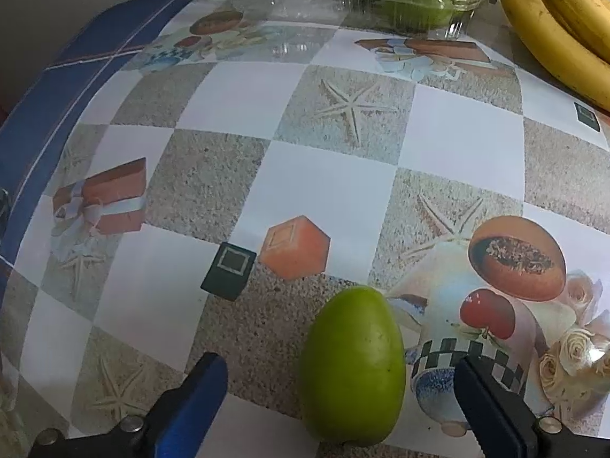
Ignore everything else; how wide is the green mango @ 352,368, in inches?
1.4 in wide.

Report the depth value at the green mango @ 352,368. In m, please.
I'd estimate 0.097 m.

